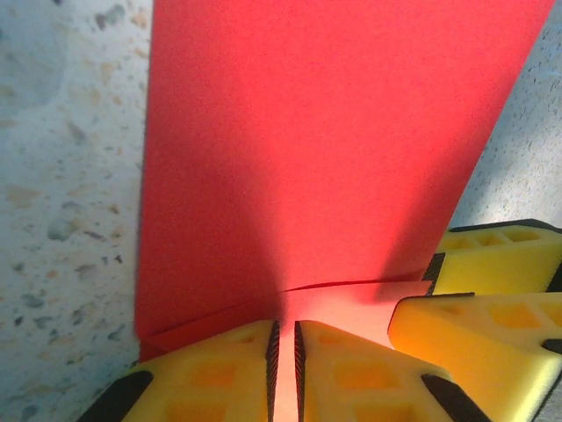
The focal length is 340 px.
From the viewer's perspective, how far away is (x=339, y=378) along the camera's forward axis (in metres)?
0.064

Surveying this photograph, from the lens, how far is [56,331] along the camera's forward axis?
2.15 inches

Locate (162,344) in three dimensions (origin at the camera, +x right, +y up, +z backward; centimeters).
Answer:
(-2.4, -2.7, -6.9)

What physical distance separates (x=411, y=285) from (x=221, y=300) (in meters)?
0.073

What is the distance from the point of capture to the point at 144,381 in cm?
6.0

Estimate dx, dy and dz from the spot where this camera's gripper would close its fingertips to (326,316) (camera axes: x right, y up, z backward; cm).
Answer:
(1.2, 0.2, -0.9)

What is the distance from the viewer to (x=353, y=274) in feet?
0.329

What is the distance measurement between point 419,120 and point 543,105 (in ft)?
0.487

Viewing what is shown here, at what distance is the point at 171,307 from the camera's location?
2.66 inches

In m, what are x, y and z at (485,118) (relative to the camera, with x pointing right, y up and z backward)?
(0.062, 0.028, -0.103)

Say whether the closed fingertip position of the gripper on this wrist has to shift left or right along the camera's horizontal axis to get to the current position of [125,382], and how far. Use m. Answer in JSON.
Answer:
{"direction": "left", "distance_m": 0.029}

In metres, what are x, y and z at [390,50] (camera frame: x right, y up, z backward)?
(0.024, 0.035, -0.075)

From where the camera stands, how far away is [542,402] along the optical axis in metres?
0.075

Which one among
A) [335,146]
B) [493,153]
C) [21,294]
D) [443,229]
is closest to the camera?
[21,294]

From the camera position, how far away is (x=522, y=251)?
0.393ft

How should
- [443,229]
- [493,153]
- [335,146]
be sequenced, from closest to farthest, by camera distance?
1. [335,146]
2. [443,229]
3. [493,153]

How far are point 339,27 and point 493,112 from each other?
6.6cm

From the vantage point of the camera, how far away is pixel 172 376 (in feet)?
0.203

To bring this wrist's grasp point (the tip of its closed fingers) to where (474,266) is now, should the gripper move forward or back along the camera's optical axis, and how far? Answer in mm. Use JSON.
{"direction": "forward", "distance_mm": 30}

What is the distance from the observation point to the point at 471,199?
164mm

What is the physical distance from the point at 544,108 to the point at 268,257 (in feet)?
0.654

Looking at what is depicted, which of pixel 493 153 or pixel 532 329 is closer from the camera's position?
pixel 532 329

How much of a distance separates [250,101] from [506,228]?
12.4 centimetres

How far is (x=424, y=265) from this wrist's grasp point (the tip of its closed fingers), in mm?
58

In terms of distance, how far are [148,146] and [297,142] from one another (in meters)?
0.030

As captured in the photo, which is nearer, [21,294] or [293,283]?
[21,294]

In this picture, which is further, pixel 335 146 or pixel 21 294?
pixel 335 146
